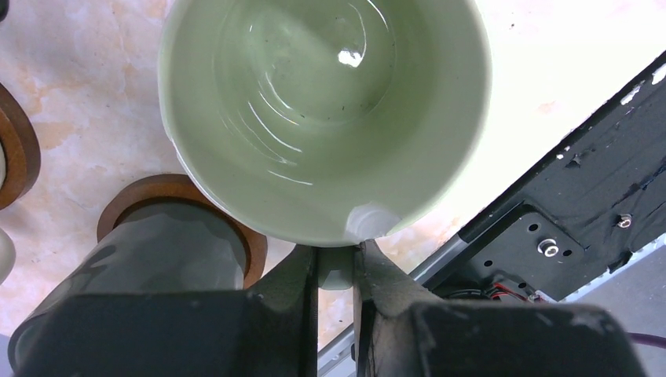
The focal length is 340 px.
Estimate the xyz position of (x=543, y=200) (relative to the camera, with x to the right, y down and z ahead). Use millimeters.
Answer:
(138, 8, 228)

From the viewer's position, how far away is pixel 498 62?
182mm

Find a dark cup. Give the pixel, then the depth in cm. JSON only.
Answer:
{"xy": [157, 250], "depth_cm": 17.0}

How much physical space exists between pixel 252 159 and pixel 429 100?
6.9 centimetres

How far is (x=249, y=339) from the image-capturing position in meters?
0.035

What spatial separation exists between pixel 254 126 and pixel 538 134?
0.169m

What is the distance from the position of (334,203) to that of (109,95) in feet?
0.485

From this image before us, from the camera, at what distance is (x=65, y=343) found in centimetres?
3.1

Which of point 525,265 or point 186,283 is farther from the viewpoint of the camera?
point 525,265

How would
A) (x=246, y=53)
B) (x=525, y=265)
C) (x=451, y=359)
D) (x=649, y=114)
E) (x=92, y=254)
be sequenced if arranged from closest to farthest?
(x=451, y=359), (x=246, y=53), (x=92, y=254), (x=649, y=114), (x=525, y=265)

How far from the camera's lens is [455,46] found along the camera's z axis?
0.098 m

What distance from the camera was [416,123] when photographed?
133 millimetres

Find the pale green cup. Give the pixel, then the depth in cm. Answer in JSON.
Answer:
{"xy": [326, 118], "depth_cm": 17.9}

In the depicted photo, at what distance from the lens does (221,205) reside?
0.098 metres

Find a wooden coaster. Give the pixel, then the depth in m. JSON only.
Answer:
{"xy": [253, 246], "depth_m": 0.228}

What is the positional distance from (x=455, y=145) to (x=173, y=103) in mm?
81

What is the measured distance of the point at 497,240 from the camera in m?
0.240

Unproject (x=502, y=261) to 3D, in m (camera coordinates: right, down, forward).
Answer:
(0.121, 0.054, 0.250)

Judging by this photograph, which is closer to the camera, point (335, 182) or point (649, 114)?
point (335, 182)

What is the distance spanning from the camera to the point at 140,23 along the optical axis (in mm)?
165
